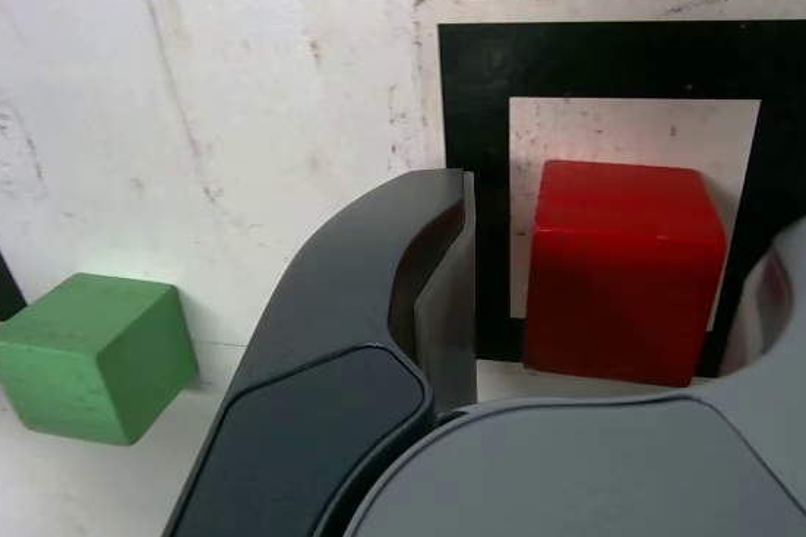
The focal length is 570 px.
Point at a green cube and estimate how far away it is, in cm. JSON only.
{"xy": [89, 353], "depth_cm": 16.8}
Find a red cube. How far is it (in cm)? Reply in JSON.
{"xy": [622, 269], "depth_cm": 12.0}
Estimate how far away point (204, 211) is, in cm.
18.1
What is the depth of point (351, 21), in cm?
14.3
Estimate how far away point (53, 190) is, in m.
0.189
